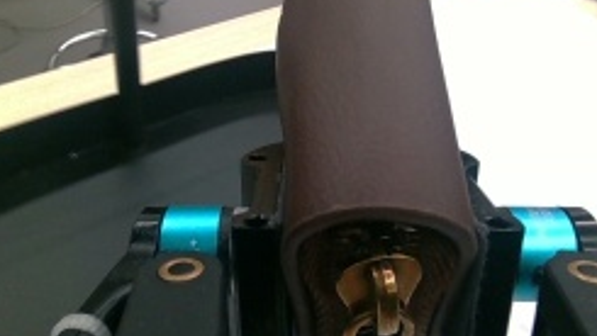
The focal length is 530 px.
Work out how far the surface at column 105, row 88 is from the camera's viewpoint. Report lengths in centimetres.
35.3 centimetres
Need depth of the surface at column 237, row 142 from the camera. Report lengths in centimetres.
30.8 centimetres
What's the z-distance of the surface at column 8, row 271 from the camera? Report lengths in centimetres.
22.4 centimetres
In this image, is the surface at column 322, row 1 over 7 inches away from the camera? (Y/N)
N
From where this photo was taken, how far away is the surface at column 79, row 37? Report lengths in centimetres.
150.9 centimetres
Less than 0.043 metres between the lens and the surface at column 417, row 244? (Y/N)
N
